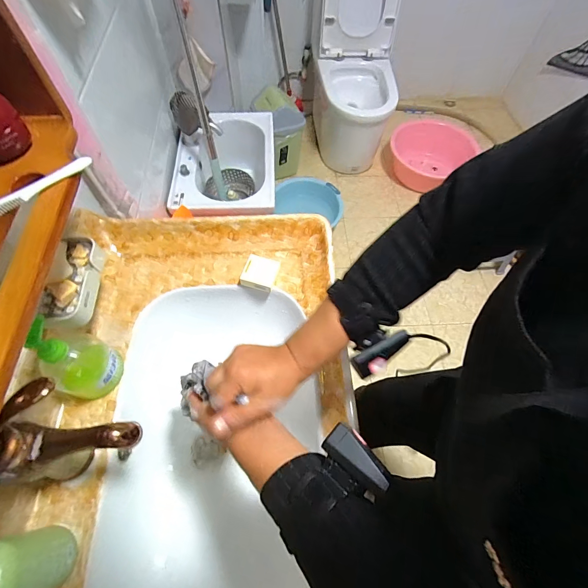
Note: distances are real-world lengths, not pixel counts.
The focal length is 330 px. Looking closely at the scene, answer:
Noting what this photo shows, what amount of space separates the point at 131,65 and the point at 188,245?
901 millimetres

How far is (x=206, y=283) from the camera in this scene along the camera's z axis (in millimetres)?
631

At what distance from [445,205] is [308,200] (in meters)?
1.52

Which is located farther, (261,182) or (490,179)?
(261,182)

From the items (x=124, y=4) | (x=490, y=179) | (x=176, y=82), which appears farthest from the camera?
(x=176, y=82)

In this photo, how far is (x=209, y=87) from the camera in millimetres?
1315

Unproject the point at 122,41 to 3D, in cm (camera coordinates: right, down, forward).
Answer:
(-56.1, -82.7, 107.0)

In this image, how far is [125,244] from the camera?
2.148 feet

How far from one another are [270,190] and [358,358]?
957mm

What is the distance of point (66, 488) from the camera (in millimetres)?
467

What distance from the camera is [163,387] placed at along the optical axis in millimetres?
645

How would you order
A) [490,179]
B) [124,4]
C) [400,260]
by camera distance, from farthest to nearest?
[124,4] → [400,260] → [490,179]

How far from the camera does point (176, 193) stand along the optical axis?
1.20m

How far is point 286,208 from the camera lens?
1.76 m

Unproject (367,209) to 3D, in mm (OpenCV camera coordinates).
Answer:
(407, -466, 1801)

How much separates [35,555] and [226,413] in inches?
10.79

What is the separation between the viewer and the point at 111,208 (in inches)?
27.97

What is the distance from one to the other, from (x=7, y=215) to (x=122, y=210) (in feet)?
1.48

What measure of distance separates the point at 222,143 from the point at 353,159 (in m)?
0.90

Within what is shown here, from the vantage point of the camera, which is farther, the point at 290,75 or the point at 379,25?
the point at 290,75

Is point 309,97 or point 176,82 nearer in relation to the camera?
point 176,82

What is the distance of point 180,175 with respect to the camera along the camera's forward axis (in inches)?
48.40

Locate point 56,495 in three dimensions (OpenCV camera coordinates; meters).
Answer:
(-0.336, 0.286, 0.462)
